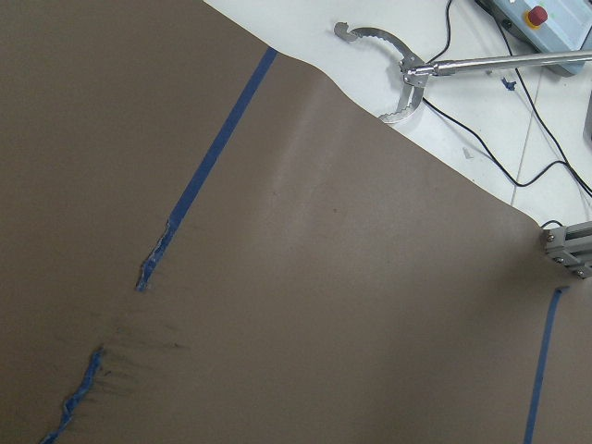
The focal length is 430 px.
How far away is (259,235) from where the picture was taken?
1.202 ft

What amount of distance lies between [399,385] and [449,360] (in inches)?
2.41

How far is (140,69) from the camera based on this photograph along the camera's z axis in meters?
0.360

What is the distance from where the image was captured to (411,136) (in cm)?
59.6

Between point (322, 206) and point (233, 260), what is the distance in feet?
0.322

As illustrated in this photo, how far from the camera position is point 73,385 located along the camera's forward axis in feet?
0.955

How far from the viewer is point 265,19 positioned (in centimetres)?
54.1

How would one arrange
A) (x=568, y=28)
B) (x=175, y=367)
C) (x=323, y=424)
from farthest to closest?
(x=568, y=28), (x=323, y=424), (x=175, y=367)

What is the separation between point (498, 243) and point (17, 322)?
1.463ft

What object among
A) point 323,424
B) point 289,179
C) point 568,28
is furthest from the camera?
point 568,28

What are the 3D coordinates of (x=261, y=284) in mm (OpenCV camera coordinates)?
(-29, 50, 357)

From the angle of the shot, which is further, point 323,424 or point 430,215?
point 430,215

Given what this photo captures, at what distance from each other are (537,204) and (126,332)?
2.019 feet

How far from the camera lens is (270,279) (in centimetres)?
36.1

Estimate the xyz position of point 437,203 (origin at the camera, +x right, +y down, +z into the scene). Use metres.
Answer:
(0.147, -0.021, 0.448)

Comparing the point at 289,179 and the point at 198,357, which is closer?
the point at 198,357

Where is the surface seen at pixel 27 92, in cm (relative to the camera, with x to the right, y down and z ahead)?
(-20.3, -10.0, 32.3)

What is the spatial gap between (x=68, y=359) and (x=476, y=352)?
35.9 cm

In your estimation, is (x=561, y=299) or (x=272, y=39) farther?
(x=272, y=39)

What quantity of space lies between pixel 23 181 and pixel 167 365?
169 millimetres

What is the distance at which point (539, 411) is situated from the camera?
1.431 ft

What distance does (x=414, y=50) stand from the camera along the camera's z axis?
24.90 inches

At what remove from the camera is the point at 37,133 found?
31.9cm
